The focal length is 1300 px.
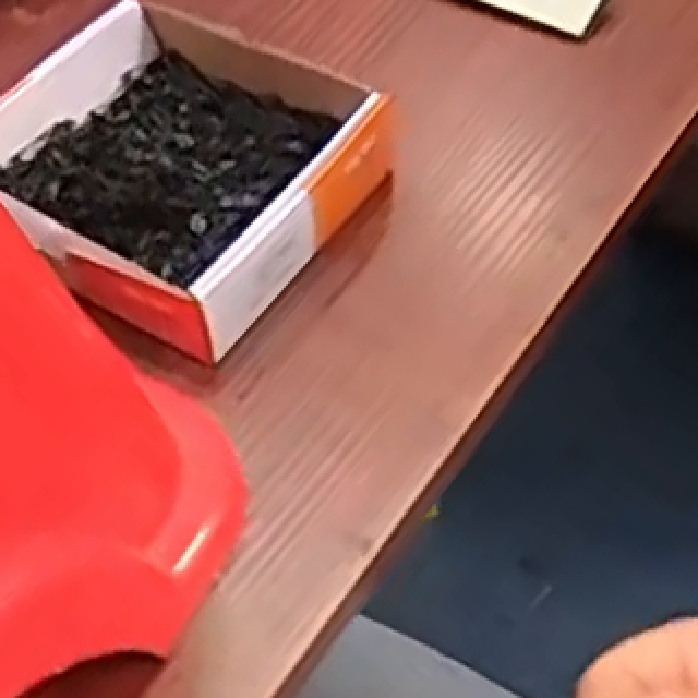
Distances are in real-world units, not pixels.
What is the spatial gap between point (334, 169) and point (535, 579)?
2.541ft

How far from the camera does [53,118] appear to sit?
0.423m

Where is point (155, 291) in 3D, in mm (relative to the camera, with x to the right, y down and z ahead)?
(-54, -16, 360)

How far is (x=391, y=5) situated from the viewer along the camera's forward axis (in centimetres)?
49.1

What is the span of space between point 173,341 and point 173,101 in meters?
0.105

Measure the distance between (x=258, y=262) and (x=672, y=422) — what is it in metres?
0.837

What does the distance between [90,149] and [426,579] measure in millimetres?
735

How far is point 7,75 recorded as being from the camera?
0.480 metres

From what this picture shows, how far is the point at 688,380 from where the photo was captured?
3.861 feet

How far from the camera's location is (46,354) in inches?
11.48

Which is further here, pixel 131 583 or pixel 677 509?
pixel 677 509

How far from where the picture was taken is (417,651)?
57.9cm

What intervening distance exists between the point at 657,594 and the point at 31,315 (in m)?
0.882

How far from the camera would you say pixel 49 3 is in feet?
1.661

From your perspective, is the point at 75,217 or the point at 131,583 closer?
the point at 131,583

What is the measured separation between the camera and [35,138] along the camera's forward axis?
1.375 ft

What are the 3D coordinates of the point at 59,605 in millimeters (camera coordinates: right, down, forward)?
(-63, 56, 289)

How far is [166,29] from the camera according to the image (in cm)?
44.9

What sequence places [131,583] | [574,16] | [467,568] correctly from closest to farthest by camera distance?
[131,583] < [574,16] < [467,568]

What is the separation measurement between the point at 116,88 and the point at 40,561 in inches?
8.05

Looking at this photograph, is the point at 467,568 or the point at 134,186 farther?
the point at 467,568

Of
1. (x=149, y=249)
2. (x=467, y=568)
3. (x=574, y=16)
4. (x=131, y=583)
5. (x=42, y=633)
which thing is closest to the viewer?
(x=42, y=633)

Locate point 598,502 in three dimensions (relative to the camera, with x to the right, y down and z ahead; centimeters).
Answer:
(21.5, 13.2, 112.4)
